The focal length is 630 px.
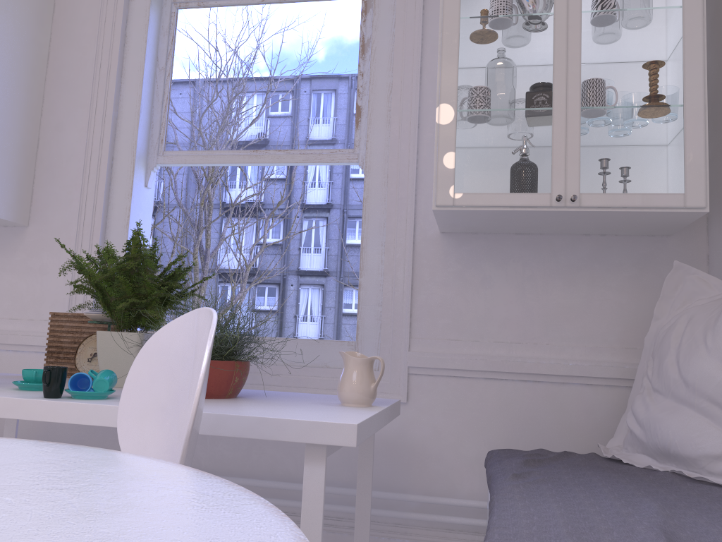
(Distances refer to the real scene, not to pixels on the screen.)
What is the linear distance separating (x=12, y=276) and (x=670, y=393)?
2.60 m

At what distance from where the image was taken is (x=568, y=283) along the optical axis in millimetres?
2283

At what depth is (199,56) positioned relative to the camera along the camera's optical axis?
2860 mm

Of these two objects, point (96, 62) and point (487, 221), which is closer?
point (487, 221)

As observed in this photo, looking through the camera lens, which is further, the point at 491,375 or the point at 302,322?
the point at 302,322

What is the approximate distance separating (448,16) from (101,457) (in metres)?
1.80

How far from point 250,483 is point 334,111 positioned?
1.55 meters

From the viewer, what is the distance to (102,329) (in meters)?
2.28

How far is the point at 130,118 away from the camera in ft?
9.05

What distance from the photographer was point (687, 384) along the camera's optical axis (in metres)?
1.75

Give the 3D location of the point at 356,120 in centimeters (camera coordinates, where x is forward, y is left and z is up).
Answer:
(267, 2, 64)

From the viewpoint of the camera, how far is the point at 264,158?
2716mm

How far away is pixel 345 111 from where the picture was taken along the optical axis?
8.83 ft

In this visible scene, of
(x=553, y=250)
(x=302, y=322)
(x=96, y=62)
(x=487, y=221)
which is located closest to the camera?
(x=487, y=221)

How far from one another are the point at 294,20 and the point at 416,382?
168 centimetres

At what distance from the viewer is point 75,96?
2784 millimetres

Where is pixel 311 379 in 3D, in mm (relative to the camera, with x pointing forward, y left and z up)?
(2410, 189, -417)

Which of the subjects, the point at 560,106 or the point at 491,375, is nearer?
the point at 560,106

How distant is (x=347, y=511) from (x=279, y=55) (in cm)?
193

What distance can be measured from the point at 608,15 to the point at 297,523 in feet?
6.77

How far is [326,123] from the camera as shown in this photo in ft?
8.86

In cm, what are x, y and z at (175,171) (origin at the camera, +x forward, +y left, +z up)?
(637, 189, 102)

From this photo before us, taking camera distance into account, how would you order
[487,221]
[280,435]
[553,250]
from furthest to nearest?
[553,250], [487,221], [280,435]
